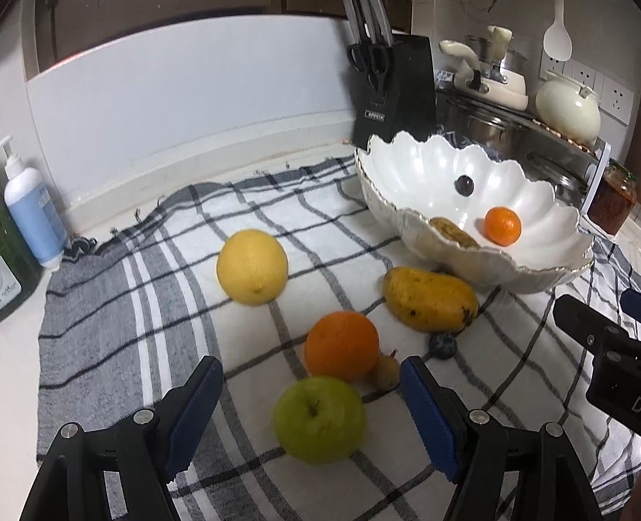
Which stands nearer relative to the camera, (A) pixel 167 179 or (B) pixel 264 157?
(A) pixel 167 179

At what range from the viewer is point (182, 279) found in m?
0.241

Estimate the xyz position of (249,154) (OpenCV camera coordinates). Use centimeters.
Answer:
(-11.3, -17.2, 42.6)

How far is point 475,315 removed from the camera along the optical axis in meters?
0.184

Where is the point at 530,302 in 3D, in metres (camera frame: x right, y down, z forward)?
(0.210, 0.037, 0.227)

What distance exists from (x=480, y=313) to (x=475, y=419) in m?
0.178

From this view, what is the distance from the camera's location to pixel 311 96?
1.458 ft

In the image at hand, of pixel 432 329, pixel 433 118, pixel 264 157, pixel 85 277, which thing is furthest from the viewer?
pixel 433 118

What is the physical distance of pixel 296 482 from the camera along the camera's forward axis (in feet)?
0.404

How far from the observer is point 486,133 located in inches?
18.59

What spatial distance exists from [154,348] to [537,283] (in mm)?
304

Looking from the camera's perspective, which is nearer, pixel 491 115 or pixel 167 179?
pixel 167 179

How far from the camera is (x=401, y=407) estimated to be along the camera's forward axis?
159 millimetres

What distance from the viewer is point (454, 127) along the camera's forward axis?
526 mm

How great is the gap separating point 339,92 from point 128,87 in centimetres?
36.0

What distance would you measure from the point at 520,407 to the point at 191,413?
211 millimetres

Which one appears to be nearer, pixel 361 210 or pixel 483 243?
pixel 483 243

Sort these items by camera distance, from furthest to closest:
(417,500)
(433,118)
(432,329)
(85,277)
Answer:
(433,118) > (85,277) > (432,329) > (417,500)

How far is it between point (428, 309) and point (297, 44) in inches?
17.31

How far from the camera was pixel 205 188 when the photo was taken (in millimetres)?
348

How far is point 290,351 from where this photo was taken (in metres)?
0.190

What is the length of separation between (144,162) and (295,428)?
39.5 centimetres

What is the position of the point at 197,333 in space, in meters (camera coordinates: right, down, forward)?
(-0.094, 0.054, 0.199)
